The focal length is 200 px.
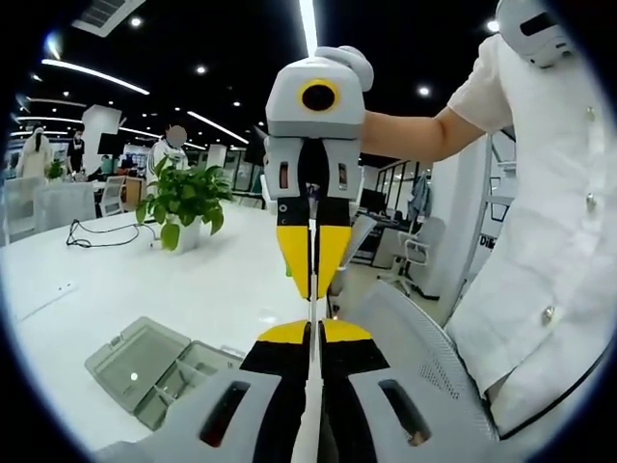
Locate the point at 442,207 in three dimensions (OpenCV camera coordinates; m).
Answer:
(1.625, -0.278, 2.149)

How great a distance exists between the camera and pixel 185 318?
1.002 feet

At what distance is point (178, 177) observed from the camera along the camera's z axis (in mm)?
544

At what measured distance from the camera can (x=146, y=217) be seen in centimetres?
47.4

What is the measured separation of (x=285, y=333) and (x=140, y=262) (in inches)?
23.34

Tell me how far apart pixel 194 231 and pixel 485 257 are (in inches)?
82.27

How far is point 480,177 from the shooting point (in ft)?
5.004

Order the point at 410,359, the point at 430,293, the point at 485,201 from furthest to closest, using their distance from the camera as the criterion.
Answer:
the point at 430,293 > the point at 485,201 > the point at 410,359

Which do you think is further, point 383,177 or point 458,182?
point 383,177

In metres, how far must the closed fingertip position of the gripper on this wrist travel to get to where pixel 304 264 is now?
0.039

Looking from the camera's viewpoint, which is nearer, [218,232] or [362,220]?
[218,232]

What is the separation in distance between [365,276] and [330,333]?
104.60 inches

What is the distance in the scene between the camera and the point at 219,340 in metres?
0.286

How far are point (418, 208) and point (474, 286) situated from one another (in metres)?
2.653

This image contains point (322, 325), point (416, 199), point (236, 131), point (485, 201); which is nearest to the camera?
point (322, 325)

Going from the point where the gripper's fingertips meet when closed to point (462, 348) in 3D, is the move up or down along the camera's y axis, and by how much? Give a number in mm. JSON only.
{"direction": "down", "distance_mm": 61}

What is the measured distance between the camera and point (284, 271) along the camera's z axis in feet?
2.088

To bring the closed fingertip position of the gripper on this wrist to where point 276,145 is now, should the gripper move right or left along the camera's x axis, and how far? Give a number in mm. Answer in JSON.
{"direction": "left", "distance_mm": 33}

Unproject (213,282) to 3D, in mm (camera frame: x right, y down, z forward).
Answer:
(-255, 134, 466)

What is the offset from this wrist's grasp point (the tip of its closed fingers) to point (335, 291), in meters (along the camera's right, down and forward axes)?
(0.151, 0.349, 1.179)

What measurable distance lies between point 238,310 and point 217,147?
5.591 meters

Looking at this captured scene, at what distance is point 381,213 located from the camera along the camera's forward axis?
346.7 centimetres

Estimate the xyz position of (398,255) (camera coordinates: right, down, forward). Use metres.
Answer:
(1.092, 0.317, 2.405)

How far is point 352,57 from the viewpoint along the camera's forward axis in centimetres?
11.5

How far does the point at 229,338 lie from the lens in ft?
0.984

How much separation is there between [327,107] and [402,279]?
9.045ft

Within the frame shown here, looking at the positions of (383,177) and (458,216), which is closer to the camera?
(458,216)
